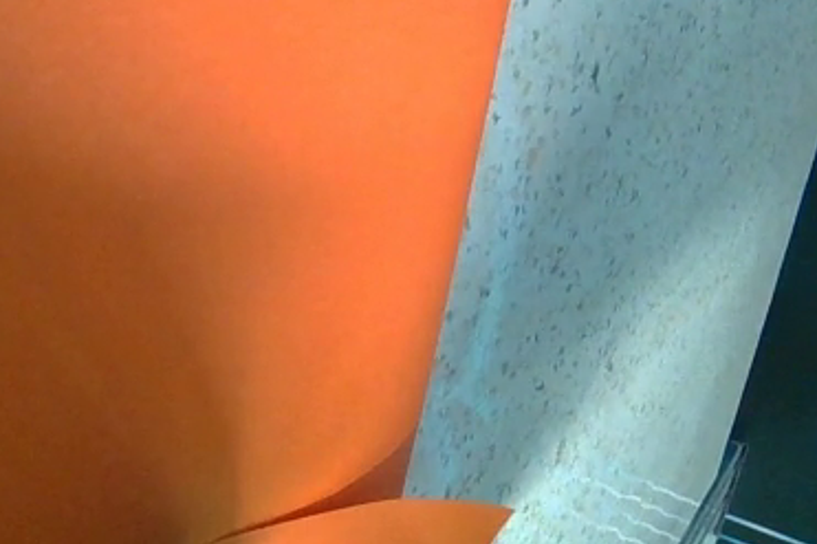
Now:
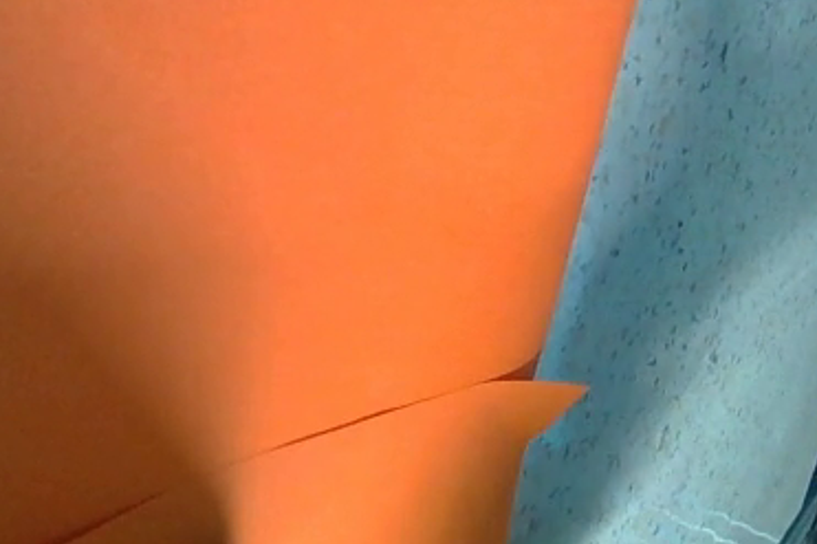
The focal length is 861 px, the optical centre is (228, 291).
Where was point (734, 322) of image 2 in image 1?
[630, 327]
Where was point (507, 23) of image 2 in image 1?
[321, 92]
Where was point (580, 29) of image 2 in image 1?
[416, 82]
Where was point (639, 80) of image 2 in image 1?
[497, 119]
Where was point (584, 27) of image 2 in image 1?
[421, 79]
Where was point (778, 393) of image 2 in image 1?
[684, 380]
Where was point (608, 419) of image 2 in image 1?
[494, 451]
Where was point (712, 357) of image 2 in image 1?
[608, 365]
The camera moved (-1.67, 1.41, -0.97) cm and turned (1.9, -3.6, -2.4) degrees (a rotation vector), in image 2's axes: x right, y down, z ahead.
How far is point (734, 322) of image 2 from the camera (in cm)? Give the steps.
Same point in image 1: (630, 327)
Lens distortion: small
Without the rotation = (630, 327) rotated by (-1.9, 3.6, 2.4) degrees = (696, 376)
Disparity in y = 376 - 322 = 54 px
Pixels from centre = 376 - 291 = 85 px
Depth = (focal length * move down - pixels from centre * move ahead) / disparity = (861 * 1.41 - 85 * (-0.97)) / 54 = (1214.01 - (-82.45)) / 54 = 1296.46 / 54 = 24.0 cm
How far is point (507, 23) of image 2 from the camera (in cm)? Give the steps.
Same point in image 1: (321, 92)
Lens distortion: small
Without the rotation = (321, 92) rotated by (-1.9, 3.6, 2.4) degrees = (383, 125)
Disparity in x = 383 - 507 = -124 px
Pixels from centre = 383 - 228 = 155 px
Depth = (focal length * move right - pixels from centre * move ahead) / disparity = (861 * (-1.67) - 155 * (-0.97)) / (-124) = (-1437.87 - (-150.35)) / (-124) = -1287.52 / (-124) = 10.4 cm
